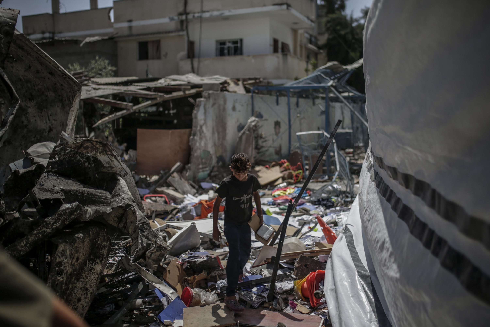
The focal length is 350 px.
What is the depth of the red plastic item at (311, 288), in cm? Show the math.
Edge pixels: (320, 269), (312, 307)
True size ~ 37.0 cm
Apparent size = sqrt((320 - 312)**2 + (307 - 269)**2) = 39 px
Depth = focal length * true size / apparent size = 350 * 37.0 / 39 = 332.1 cm
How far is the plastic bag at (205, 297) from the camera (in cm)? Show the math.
Edge pixels: (194, 294), (216, 294)
True size ~ 23.1 cm
Apparent size = 216 - 194 = 22 px
Depth = focal length * true size / apparent size = 350 * 23.1 / 22 = 367.5 cm
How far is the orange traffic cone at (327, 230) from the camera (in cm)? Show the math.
Edge pixels: (319, 215), (332, 244)
True size ~ 42.1 cm
Apparent size = sqrt((332 - 319)**2 + (244 - 215)**2) = 32 px
Depth = focal length * true size / apparent size = 350 * 42.1 / 32 = 460.5 cm
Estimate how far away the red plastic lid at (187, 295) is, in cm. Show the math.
Edge pixels: (190, 288), (186, 306)
True size ~ 18.8 cm
Apparent size = sqrt((190 - 186)**2 + (306 - 288)**2) = 18 px
Depth = focal length * true size / apparent size = 350 * 18.8 / 18 = 365.6 cm
